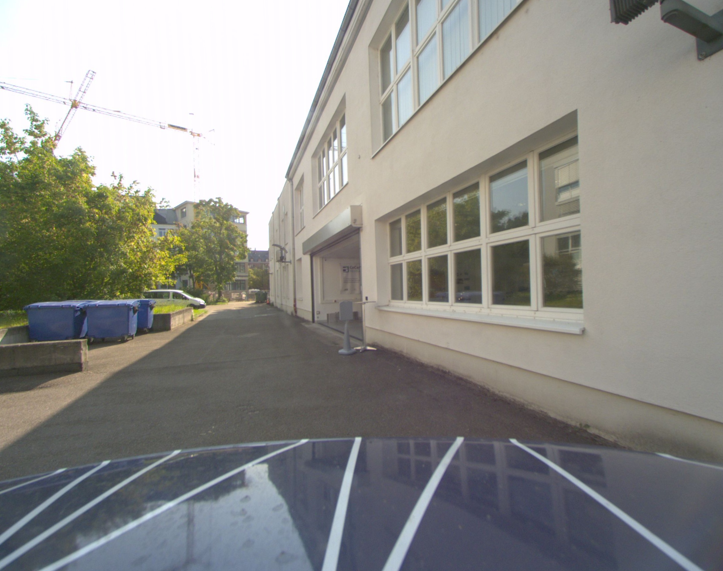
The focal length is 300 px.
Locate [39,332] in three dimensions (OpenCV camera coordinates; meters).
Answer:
(-9.42, 1.39, 8.70)

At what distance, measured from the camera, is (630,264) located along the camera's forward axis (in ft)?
8.15

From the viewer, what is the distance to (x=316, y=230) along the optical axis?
12694 mm

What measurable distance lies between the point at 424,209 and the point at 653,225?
12.4 feet

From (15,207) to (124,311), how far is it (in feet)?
31.8

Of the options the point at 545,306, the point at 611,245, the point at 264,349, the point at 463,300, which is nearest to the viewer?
the point at 611,245

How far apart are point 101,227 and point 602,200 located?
17299 mm

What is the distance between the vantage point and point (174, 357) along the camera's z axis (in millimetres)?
7854

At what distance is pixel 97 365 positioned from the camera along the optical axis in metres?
7.10

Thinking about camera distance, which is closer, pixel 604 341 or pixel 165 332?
pixel 604 341

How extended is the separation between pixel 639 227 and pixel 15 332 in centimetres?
1361

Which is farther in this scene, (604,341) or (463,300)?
(463,300)

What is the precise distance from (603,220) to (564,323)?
1.23 metres

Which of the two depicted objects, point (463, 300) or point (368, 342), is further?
point (463, 300)

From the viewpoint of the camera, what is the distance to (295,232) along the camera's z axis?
17920 millimetres

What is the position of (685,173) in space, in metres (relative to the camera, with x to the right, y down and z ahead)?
(2.29, -0.79, 2.16)

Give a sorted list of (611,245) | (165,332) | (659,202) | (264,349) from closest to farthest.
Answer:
(659,202) < (611,245) < (264,349) < (165,332)

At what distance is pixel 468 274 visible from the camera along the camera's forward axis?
9.35 meters

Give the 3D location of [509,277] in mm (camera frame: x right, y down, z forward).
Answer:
(4447, -237, 9157)

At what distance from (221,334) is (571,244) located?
39.0 feet

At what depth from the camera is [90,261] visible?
13.6 metres

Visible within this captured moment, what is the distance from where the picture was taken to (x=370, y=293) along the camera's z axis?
756 cm

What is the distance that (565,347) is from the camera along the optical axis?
2.94m
